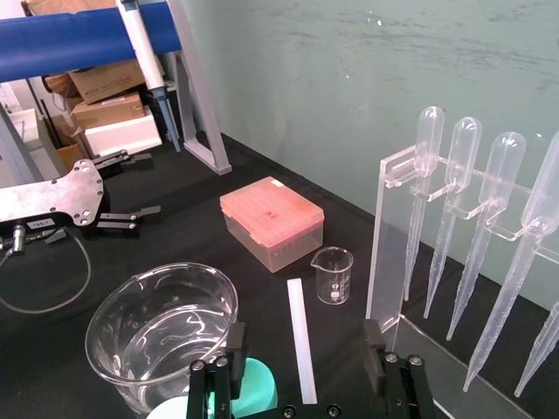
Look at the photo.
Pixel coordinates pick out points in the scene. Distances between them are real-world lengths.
Q: What's the spatial distance between the spot at pixel (108,88) and the spot at pixel (319,354)?
A: Around 1689 millimeters, point to point.
Q: What's the camera's distance to the spot at pixel (319,354)?
A: I'd say 316 millimeters.
Q: How far is the spot at pixel (86,375) located from the spot at pixel (121,336)?
A: About 125 millimeters apart.
Q: If you measured from the camera, would the spot at pixel (121,336) or the spot at pixel (57,46) be closer?
A: I'd say the spot at pixel (121,336).
Q: Quick one: the spot at pixel (86,375) nearer the lens than the spot at pixel (445,32)?
A: Yes
Q: Which is nearer to us in this shot, the spot at pixel (108,88) or the spot at pixel (247,36)?
A: That's the spot at pixel (247,36).
